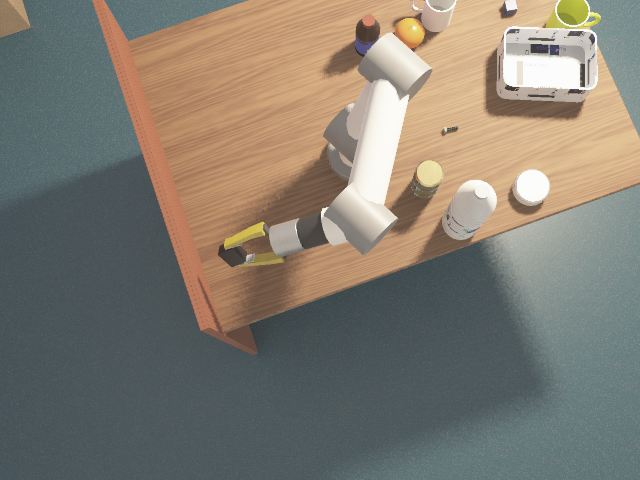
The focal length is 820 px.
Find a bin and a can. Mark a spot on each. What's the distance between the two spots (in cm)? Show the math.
Bin: at (546, 64), depth ≈ 206.0 cm
Can: at (531, 187), depth ≈ 196.9 cm
Gap across the image ≈ 32.0 cm
Depth gap = 206.0 - 196.9 = 9.1 cm
Total distance = sqrt(gap across the image^2 + depth gap^2) = sqrt(32.0^2 + 9.1^2) = 33.3 cm
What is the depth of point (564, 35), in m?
2.014
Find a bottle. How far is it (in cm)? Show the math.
Location: (469, 209)
Edge pixels: (452, 199), (484, 220)
Span in the image = sqrt((484 - 452)^2 + (220 - 199)^2) = 38 px
Actual span ≈ 8.3 cm
Depth = focal length * actual span / span in the image = 820 * 8.3 / 38 = 179.1 cm
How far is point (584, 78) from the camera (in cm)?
205.1
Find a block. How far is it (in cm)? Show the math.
Location: (232, 255)
Edge pixels: (218, 254), (246, 257)
Span in the image = sqrt((246 - 218)^2 + (257 - 254)^2) = 28 px
Actual span ≈ 6.2 cm
Depth = focal length * actual span / span in the image = 820 * 6.2 / 28 = 181.6 cm
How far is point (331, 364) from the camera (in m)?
2.767
